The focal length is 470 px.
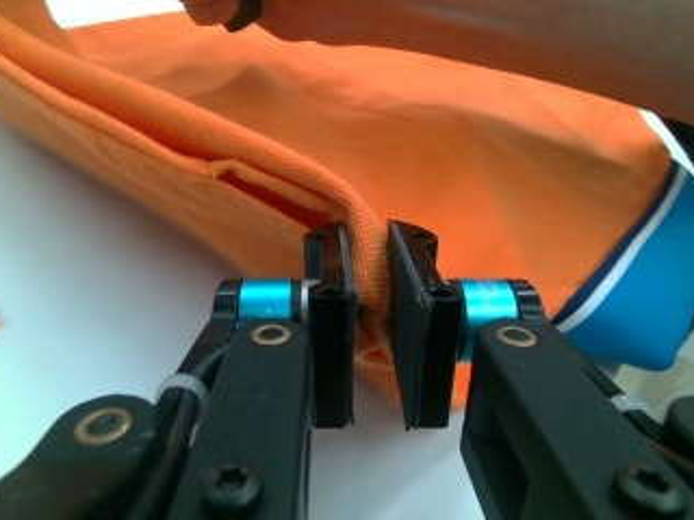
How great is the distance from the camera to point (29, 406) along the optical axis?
0.393ft

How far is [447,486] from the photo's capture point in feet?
0.425

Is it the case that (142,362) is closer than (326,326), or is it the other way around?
(326,326)

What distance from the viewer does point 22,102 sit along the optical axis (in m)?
0.164

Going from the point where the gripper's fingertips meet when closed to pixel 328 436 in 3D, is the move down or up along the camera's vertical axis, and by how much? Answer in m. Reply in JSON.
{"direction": "down", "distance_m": 0.048}

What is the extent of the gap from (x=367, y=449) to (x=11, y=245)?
0.448 feet

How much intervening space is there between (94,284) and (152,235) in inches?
1.20

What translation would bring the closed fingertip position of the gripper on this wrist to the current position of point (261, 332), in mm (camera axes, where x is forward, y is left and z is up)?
(-40, 18, -9)

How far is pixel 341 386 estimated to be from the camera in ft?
0.276

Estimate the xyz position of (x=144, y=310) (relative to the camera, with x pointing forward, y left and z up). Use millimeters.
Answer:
(149, 66, -17)

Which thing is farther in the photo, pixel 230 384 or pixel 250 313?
pixel 250 313

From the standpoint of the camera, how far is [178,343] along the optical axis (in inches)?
5.65

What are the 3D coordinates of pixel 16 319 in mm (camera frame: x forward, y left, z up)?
(137, 100, -18)

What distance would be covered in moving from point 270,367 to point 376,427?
0.274 ft

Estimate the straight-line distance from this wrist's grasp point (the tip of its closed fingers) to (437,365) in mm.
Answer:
36

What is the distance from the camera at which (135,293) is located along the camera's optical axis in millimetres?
153

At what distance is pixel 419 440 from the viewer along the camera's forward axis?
0.451 feet

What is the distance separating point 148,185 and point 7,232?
0.056 meters

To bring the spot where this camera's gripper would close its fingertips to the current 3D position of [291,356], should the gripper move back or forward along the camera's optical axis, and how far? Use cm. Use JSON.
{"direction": "back", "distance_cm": 4.6}

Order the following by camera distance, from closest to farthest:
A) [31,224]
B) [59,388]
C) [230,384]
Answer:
1. [230,384]
2. [59,388]
3. [31,224]

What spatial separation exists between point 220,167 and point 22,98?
0.329 ft

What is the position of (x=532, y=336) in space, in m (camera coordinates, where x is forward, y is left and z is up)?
(0.073, -0.028, -0.012)

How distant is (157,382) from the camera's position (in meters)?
0.133

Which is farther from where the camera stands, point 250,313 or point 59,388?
point 59,388

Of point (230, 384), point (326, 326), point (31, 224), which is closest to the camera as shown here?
point (230, 384)

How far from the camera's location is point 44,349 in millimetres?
132

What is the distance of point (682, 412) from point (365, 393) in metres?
0.093
